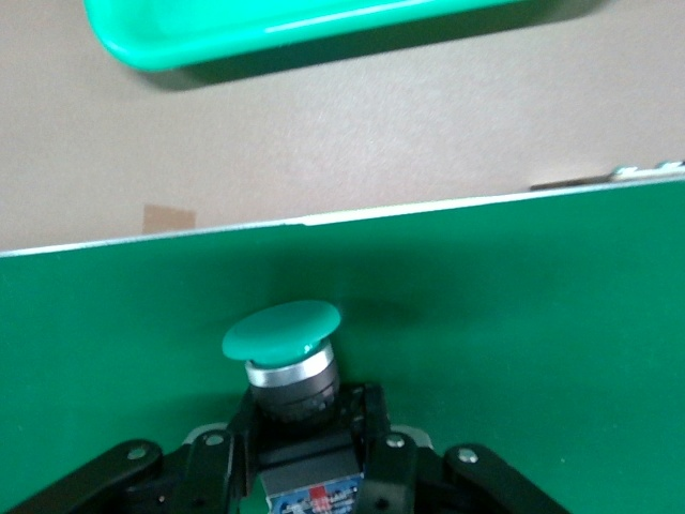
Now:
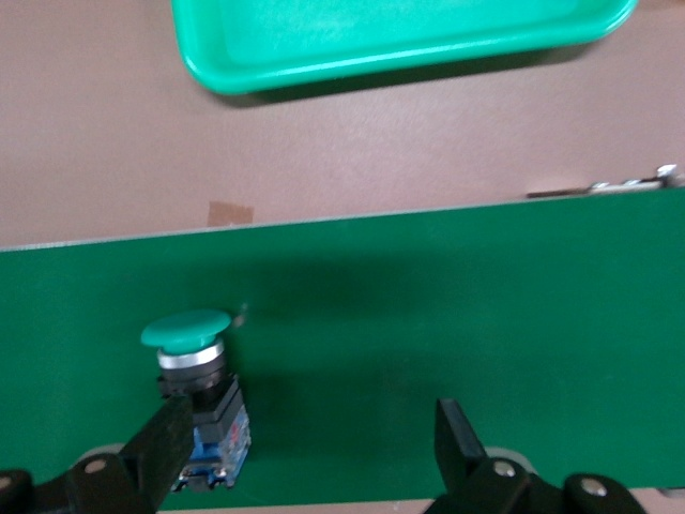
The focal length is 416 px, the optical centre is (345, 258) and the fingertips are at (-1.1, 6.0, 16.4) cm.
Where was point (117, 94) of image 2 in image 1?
[28, 78]
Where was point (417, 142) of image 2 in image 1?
[391, 126]
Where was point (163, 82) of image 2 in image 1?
[82, 63]
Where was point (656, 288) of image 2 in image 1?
out of view
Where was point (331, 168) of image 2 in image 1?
[286, 161]
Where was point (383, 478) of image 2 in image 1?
out of view
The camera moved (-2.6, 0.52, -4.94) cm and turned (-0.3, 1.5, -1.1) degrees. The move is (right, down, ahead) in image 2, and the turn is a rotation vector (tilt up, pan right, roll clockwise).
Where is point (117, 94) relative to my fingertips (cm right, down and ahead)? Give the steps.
Match in image 1: (28, 78)
Lens distortion: small
Corrected for the turn = (28, 78) rotated by (0.3, -1.5, 1.1) degrees = (13, 65)
Disparity in x = 13 - 117 = -104 px
Pixels from centre = 13 - 345 = -332 px
Depth = (focal length * move right - pixels from centre * move ahead) / disparity = (416 * (-2.6) - (-332) * (-4.94)) / (-104) = (-1081.6 - 1640.08) / (-104) = -2721.68 / (-104) = 26.2 cm
Right of the camera ~ -14.5 cm
Down from the camera ~ -10.5 cm
Offset = (right, down, depth) - fingertips = (-14.5, -10.5, 26.2) - (-1.1, 6.0, 16.4) = (-13.4, -16.5, 9.8) cm
Would closing now pinch that exact spot? no
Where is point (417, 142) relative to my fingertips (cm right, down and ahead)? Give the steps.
Match in image 1: (391, 126)
Lens distortion: small
Corrected for the turn = (391, 126) rotated by (0.3, -1.5, 1.1) degrees = (383, 125)
Disparity in x = 383 - 417 = -34 px
Pixels from centre = 383 - 345 = 38 px
Depth = (focal length * move right - pixels from centre * move ahead) / disparity = (416 * (-2.6) - 38 * (-4.94)) / (-34) = (-1081.6 - (-187.72)) / (-34) = -893.88 / (-34) = 26.3 cm
Right of the camera = (x - centre x) * depth / focal length = (417 - 345) * 26.3 / 416 = 4.6 cm
Down from the camera = (y - centre y) * depth / focal length = (142 - 258) * 26.3 / 416 = -7.3 cm
Offset = (right, down, depth) - fingertips = (4.6, -7.3, 26.3) - (-1.1, 6.0, 16.4) = (5.7, -13.3, 9.9) cm
Would closing now pinch that exact spot? no
